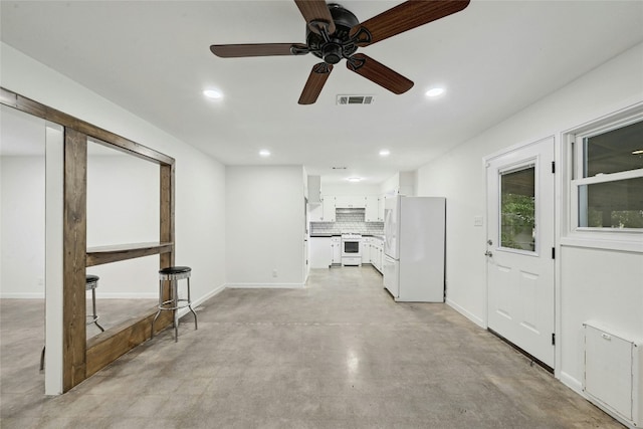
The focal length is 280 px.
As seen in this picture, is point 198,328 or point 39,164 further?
point 39,164

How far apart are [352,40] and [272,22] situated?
1.69 ft

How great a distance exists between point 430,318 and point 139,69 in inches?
160

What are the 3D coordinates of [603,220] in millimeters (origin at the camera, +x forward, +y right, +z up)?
(2037, 2064, -44)

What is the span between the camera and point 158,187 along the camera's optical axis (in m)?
4.48

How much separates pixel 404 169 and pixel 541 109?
11.2 feet

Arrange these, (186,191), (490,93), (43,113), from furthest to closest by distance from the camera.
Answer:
(186,191) → (490,93) → (43,113)

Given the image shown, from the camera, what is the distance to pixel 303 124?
10.3 feet

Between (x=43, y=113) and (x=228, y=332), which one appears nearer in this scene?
(x=43, y=113)

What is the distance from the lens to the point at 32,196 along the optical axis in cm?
462

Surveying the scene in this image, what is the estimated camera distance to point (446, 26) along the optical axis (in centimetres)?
156

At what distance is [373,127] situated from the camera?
10.6 feet

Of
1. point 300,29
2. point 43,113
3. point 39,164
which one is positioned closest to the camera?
point 300,29

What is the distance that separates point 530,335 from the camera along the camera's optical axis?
2.59 m

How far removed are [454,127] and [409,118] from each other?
0.67 meters

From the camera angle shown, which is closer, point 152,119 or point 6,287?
point 152,119

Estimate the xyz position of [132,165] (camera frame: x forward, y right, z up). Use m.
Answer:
(4.49, -3.06, 0.79)

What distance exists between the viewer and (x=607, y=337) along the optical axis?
1.83 meters

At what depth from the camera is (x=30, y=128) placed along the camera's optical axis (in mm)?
3361

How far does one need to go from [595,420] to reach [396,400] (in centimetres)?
126

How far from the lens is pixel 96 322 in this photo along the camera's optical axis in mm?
2979

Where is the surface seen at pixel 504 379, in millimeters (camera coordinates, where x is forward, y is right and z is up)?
(2283, 1505, -1352)

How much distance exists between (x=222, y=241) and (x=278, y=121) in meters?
3.06
